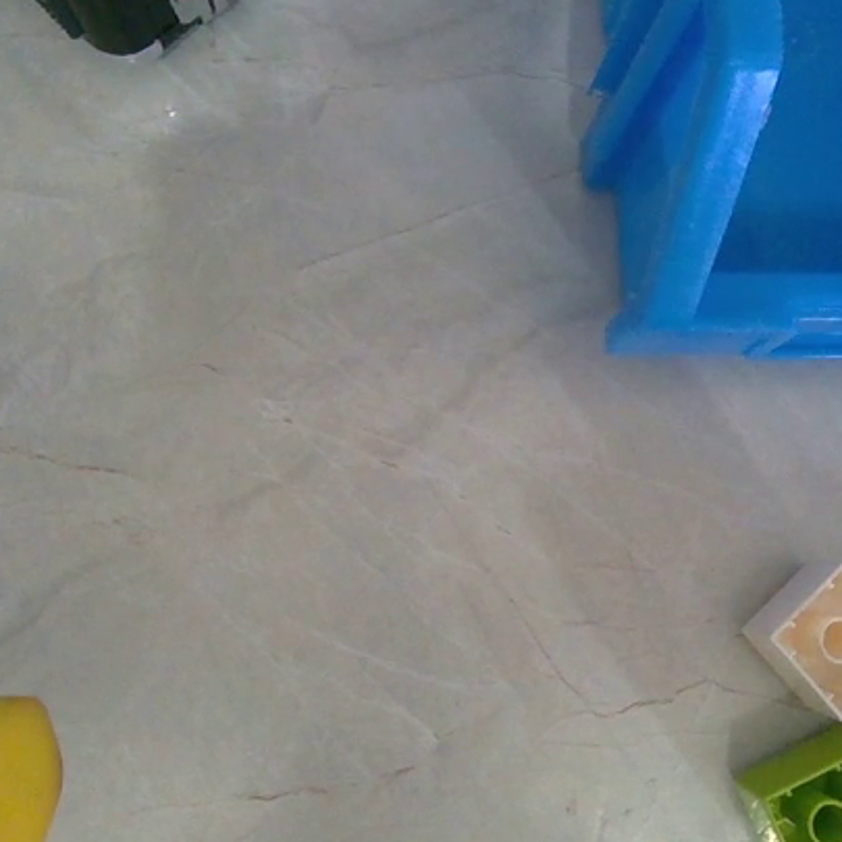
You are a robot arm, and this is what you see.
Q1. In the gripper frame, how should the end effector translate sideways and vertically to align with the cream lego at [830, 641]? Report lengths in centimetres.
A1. right by 10.5 centimetres; down by 8.2 centimetres

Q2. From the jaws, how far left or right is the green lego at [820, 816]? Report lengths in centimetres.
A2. right by 10.1 centimetres

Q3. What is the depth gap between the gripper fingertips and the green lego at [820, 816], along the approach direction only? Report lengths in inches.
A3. 3.5 inches

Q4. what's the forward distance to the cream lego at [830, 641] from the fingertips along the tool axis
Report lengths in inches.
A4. 4.4 inches

